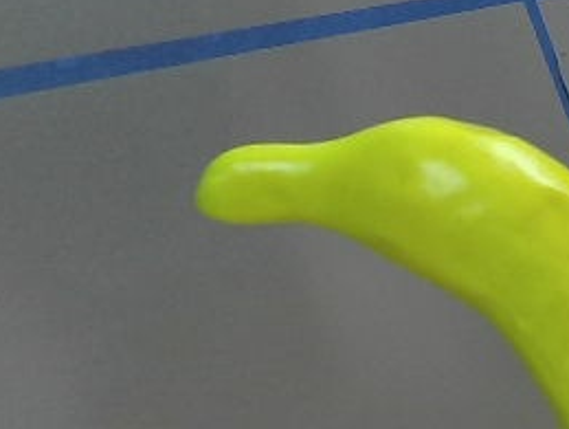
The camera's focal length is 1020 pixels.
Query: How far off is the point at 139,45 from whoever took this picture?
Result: Around 0.413m.
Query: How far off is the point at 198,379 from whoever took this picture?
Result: Around 0.387m.
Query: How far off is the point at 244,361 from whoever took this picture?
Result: Around 0.399m.
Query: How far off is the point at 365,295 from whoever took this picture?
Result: Around 0.437m.
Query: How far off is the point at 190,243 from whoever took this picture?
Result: Around 0.401m.
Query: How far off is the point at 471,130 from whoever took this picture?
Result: Around 0.203m.
